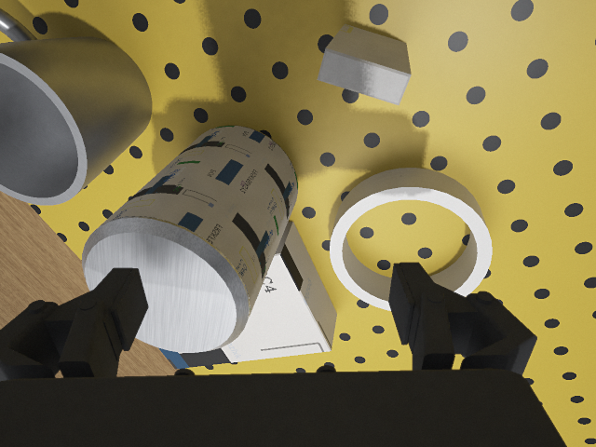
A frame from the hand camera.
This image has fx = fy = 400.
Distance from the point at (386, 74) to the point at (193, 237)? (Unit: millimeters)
90
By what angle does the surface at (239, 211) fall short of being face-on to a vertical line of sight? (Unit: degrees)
90
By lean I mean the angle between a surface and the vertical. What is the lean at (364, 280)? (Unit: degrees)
0
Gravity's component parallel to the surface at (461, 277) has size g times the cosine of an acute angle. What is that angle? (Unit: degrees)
0
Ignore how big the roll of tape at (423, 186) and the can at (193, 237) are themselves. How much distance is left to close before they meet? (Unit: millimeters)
27
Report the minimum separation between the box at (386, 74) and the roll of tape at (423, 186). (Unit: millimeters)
56
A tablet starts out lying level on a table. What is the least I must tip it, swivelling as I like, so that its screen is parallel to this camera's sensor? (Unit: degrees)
35
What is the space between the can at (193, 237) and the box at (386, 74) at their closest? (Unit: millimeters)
61
